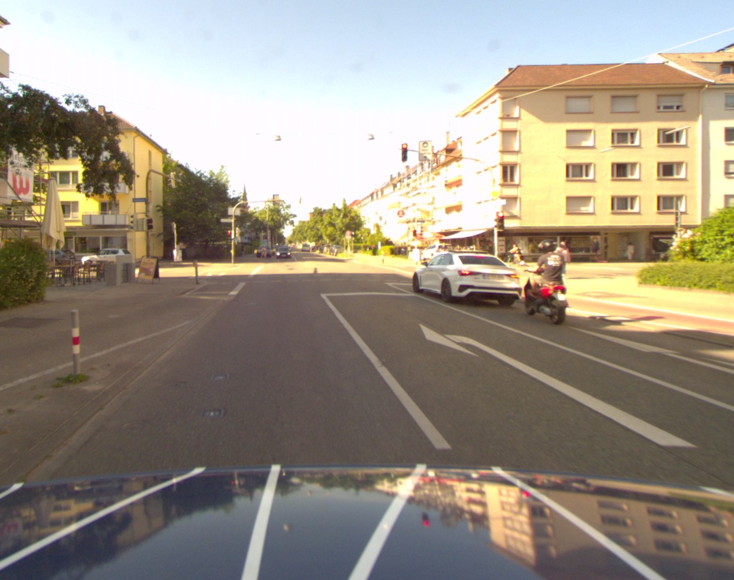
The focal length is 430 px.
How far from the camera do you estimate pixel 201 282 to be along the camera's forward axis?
19.4 meters

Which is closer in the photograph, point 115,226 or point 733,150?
point 115,226

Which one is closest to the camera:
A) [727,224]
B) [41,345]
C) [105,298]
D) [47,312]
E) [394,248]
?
[41,345]

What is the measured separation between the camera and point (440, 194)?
56.8 m

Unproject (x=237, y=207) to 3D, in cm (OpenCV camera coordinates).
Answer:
(-1141, -705, 3512)

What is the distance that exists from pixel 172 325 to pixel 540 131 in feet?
122

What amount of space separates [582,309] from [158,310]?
10722 mm

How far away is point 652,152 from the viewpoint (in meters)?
40.4

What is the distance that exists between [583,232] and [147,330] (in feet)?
128

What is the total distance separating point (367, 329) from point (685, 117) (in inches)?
1721

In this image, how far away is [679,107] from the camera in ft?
133

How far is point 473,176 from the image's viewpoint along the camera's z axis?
43149mm

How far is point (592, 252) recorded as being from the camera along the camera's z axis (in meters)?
40.1

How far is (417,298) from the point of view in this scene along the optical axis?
13.6 metres

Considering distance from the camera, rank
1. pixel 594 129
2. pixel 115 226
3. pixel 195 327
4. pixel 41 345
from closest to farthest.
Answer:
pixel 41 345, pixel 195 327, pixel 115 226, pixel 594 129

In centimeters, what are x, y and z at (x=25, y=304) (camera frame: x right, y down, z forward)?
(-813, 40, 881)

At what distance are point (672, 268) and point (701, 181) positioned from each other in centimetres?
3136

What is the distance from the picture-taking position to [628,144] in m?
39.9

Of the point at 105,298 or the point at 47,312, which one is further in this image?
the point at 105,298

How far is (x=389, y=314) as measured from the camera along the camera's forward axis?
1017 centimetres

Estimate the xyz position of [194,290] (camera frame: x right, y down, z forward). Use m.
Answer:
(-6.64, 0.07, 15.31)

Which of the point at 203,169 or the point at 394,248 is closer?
the point at 203,169

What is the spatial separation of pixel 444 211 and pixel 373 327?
4851cm
